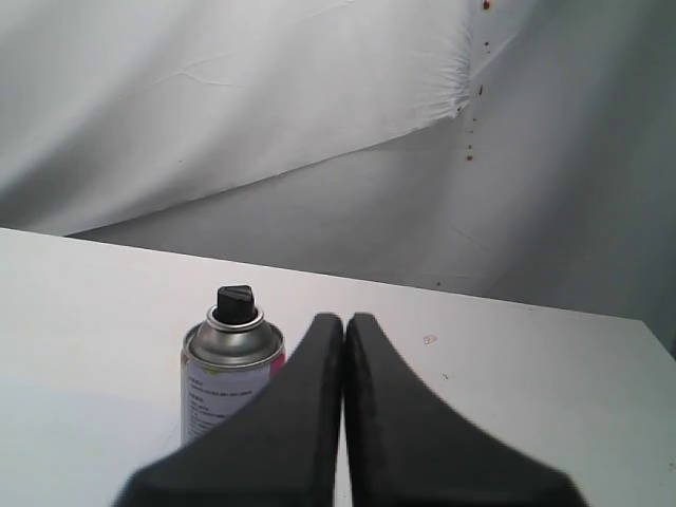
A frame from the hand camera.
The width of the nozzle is 2.1 centimetres.
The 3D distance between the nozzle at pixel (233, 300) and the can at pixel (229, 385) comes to 4.5 centimetres.
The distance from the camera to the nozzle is 28.8 centimetres.
